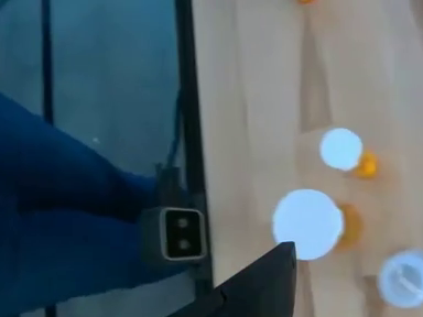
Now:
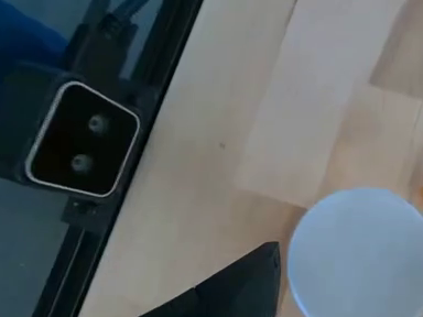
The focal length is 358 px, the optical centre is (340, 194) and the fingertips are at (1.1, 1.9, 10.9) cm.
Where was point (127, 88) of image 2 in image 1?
[187, 200]
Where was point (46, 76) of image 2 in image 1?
[155, 212]
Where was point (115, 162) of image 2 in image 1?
[197, 237]
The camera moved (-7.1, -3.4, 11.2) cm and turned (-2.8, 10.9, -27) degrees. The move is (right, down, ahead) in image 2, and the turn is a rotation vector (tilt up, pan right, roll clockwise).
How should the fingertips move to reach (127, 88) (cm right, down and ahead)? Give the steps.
Same point in image 1: (187, 200)
Lens distortion: small
Corrected for the turn = (187, 200) rotated by (2.8, -10.9, 27) degrees = (120, 88)
Disparity in x = 120 - 127 = -7 px, too small to triangulate
Depth by eye: about 16.3 cm
Right of the camera = (x - centre x) * depth / focal length = (127 - 340) * 16.3 / 358 = -9.7 cm
Down from the camera = (y - centre y) * depth / focal length = (88 - 194) * 16.3 / 358 = -4.8 cm
From the fingertips = (right, down, depth) - fingertips = (-9.7, -4.8, 16.3) - (1.1, 1.9, 10.9) = (-10.8, -6.7, 5.4) cm
Would the fingertips close on that exact spot? no
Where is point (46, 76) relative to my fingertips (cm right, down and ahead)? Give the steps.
Same point in image 1: (155, 212)
Lens distortion: small
Corrected for the turn = (155, 212) rotated by (2.8, -10.9, 27) degrees = (78, 82)
Disparity in x = 78 - 46 = 32 px
Pixels from centre = 78 - 340 = -262 px
Depth = (focal length * move right - pixels from centre * move ahead) / disparity = (358 * (-7.1) - (-262) * 11.2) / 32 = (-2541.8 - (-2934.4)) / 32 = 392.6 / 32 = 12.3 cm
Right of the camera: about -10.3 cm
Down from the camera: about -4.1 cm
From the fingertips = (right, down, depth) - fingertips = (-10.3, -4.1, 12.3) - (1.1, 1.9, 10.9) = (-11.4, -6.0, 1.4) cm
Would the fingertips close on that exact spot? no
